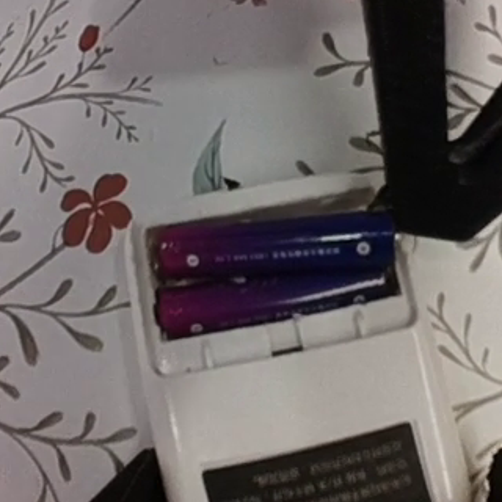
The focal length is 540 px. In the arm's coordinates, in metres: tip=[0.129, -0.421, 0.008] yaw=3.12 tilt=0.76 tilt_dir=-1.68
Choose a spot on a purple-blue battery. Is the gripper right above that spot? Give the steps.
Purple-blue battery: at (355, 240)
Spot straight below the gripper: (330, 477)
Gap right in the image ~ 0.003 m
Gap up in the image ~ 0.043 m
Image right, in the arm's axes = (cos(yaw), sin(yaw)) = (cos(3.12), sin(3.12)) = (-1.000, 0.022)
Image up, in the arm's axes = (-sin(yaw), cos(yaw)) = (-0.022, -1.000)
Move = gap right * image right + gap up * image up = 0.003 * (-1.000, 0.022) + 0.043 * (-0.022, -1.000) = (-0.004, -0.043) m
Goal = tip + move = (0.129, -0.421) + (-0.004, -0.043) = (0.125, -0.464) m
Distance to move = sqrt((-0.004)**2 + (-0.043)**2) = 0.043 m
Lined up (within 0.02 m)? 0.043 >= 0.02, so no
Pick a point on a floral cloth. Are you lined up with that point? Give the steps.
Floral cloth: at (90, 32)
Spot straight below the gripper: (330, 477)
Gap right in the image ~ -0.062 m
Gap up in the image ~ 0.103 m
Image right, in the arm's axes = (cos(yaw), sin(yaw)) = (cos(3.12), sin(3.12)) = (-1.000, 0.022)
Image up, in the arm's axes = (-sin(yaw), cos(yaw)) = (-0.022, -1.000)
Move = gap right * image right + gap up * image up = -0.062 * (-1.000, 0.022) + 0.103 * (-0.022, -1.000) = (0.060, -0.104) m
Goal = tip + move = (0.129, -0.421) + (0.060, -0.104) = (0.189, -0.525) m
Distance to move = sqrt(0.060**2 + (-0.104)**2) = 0.120 m
Lined up (within 0.02 m)? 0.120 >= 0.02, so no
